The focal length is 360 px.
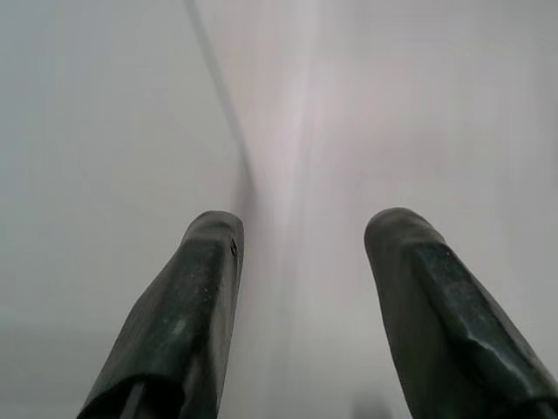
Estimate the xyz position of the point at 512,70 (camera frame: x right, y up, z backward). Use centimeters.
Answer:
(58.6, 35.5, -89.5)

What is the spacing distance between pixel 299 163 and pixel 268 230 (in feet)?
0.612

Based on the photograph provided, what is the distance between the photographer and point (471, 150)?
83.2 centimetres

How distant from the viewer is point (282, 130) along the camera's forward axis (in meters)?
0.921

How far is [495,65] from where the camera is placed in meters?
0.908

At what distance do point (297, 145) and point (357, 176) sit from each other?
171 mm

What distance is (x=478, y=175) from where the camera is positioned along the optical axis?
31.88 inches

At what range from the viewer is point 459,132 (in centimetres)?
85.0

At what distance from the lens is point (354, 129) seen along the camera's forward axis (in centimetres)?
89.1

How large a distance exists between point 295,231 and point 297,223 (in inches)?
0.85

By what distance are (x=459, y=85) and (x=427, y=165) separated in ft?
0.813

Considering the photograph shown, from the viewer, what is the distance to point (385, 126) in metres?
0.881

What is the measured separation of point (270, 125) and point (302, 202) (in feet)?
0.792

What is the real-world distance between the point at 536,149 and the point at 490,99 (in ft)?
0.537

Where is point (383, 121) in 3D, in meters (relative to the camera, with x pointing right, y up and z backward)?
(0.254, 0.221, -0.888)

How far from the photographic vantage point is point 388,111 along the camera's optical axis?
898mm

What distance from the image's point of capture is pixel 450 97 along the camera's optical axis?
88.9 cm

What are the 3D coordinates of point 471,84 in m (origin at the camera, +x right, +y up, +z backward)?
(0.482, 0.319, -0.895)
